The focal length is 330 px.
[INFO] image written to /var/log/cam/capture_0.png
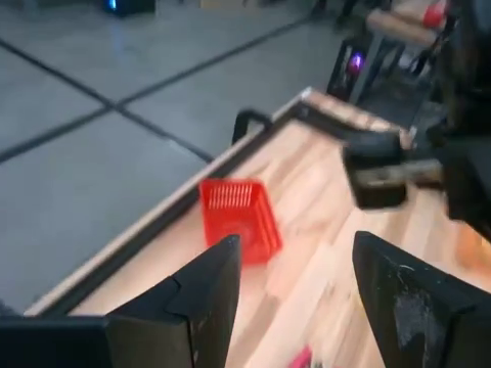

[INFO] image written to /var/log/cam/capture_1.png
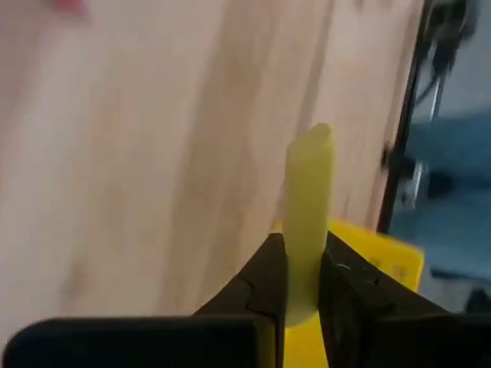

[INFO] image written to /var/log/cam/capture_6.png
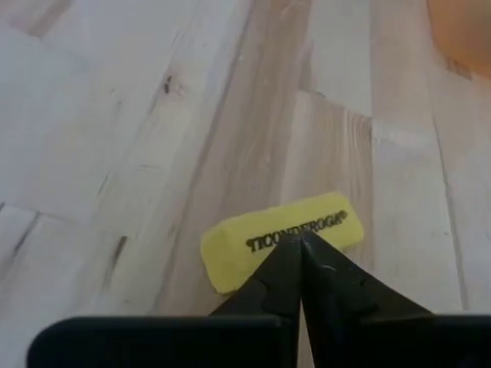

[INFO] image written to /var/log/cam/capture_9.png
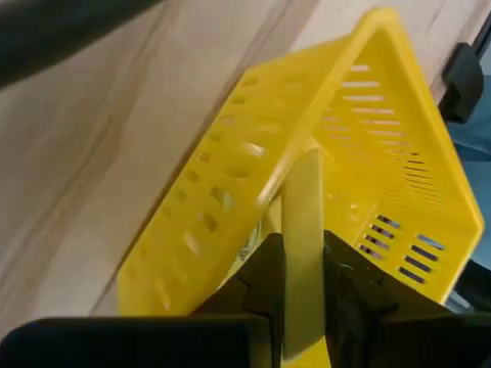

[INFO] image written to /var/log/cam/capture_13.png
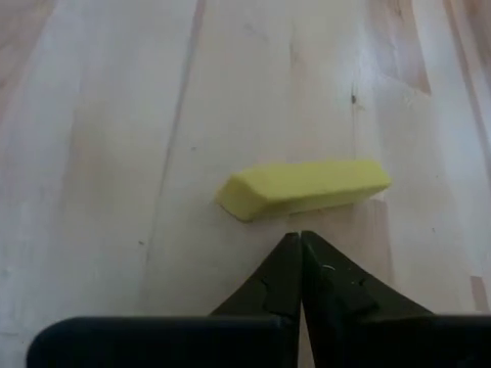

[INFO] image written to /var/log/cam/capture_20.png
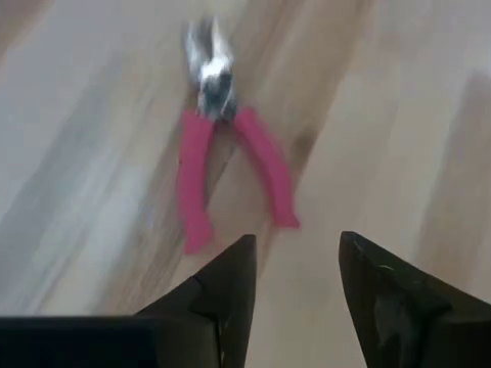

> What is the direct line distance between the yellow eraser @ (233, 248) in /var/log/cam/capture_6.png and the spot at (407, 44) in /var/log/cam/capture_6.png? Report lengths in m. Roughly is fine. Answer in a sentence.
I'd say 0.2 meters.
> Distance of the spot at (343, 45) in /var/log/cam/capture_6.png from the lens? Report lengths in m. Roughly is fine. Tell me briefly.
Roughly 0.2 meters from the viewpoint.
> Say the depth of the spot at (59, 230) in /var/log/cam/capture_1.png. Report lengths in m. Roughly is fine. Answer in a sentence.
The depth is 0.2 meters.
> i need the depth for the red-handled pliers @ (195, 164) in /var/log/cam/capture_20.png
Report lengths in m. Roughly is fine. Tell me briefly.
Roughly 0.2 meters.
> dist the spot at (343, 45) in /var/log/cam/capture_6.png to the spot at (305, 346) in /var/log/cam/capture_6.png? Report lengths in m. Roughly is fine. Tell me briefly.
Close to 0.2 meters.
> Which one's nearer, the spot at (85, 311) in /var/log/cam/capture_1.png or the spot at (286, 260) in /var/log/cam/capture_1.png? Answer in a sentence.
The closer one is the spot at (286, 260) in /var/log/cam/capture_1.png.
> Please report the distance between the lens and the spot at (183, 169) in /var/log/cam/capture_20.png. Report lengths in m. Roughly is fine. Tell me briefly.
0.2 meters or so.
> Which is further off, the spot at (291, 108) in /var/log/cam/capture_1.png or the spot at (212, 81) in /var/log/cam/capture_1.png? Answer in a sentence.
That's the spot at (291, 108) in /var/log/cam/capture_1.png.
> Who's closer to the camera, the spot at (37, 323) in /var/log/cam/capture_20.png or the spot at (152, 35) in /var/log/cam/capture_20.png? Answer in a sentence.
I'd say the spot at (37, 323) in /var/log/cam/capture_20.png.
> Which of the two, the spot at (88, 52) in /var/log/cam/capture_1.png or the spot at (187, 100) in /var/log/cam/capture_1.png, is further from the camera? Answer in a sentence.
The spot at (187, 100) in /var/log/cam/capture_1.png is the more distant one.
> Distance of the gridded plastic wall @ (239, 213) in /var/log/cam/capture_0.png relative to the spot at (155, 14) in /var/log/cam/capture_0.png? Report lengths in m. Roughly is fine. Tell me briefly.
3.8 meters
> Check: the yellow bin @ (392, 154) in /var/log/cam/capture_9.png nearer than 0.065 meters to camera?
No
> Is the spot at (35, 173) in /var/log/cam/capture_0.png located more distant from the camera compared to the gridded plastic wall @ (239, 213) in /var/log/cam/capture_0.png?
Yes
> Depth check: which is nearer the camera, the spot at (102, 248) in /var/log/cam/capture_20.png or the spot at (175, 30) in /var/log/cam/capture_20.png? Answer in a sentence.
The spot at (102, 248) in /var/log/cam/capture_20.png is closer to the camera.
